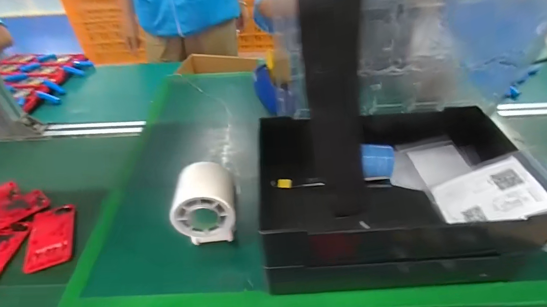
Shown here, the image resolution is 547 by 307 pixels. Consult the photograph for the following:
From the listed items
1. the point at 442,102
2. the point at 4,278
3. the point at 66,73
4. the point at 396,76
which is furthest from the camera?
the point at 66,73

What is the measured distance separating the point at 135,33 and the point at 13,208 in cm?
87.0

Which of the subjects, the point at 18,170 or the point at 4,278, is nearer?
the point at 4,278

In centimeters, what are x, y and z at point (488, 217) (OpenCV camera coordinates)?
(19.0, 5.6, 29.2)

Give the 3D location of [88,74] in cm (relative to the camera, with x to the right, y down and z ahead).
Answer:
(-52.2, -22.3, 93.0)

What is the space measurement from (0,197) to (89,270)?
1.157ft

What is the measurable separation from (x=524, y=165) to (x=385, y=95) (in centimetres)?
14.7

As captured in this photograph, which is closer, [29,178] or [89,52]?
[29,178]

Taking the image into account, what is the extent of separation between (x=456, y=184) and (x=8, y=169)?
0.88 m

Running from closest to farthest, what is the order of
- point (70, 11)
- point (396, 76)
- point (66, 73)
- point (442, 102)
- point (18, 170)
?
point (396, 76) → point (442, 102) → point (18, 170) → point (66, 73) → point (70, 11)

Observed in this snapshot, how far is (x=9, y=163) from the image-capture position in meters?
0.74

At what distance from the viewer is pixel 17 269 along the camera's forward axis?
0.49m

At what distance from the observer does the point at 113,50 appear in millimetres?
1664

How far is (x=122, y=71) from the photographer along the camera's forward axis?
976mm

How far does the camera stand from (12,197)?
1.874 ft

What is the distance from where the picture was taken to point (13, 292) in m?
0.48

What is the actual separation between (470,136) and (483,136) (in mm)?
15

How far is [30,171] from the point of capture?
0.79 meters

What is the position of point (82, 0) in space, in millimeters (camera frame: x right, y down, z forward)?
(-879, -703, 1518)

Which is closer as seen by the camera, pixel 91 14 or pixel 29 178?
pixel 29 178

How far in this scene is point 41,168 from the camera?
80.7 cm

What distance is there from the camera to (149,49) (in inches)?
50.42

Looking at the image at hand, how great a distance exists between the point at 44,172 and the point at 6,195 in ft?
0.85
